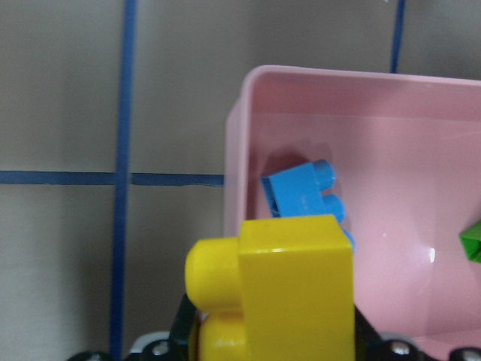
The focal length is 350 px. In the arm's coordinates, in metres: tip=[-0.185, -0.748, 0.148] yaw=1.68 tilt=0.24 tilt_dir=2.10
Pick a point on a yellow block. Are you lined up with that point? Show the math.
Yellow block: at (293, 294)
Where the gripper would land: (269, 306)
Gap right in the image ≈ -0.003 m
Gap up in the image ≈ 0.019 m
Image right, in the arm's axes = (cos(yaw), sin(yaw)) = (cos(1.68), sin(1.68)) = (-0.109, 0.994)
Image up, in the arm's axes = (-sin(yaw), cos(yaw)) = (-0.994, -0.109)
Move = gap right × image right + gap up × image up = -0.003 × (-0.109, 0.994) + 0.019 × (-0.994, -0.109) = (-0.019, -0.005) m
Goal = tip + move = (-0.185, -0.748) + (-0.019, -0.005) = (-0.204, -0.753) m
Distance to move = √((-0.019)² + (-0.005)²) = 0.01965 m
Lined up (within 0.02 m)? 0.01965 < 0.02, so yes
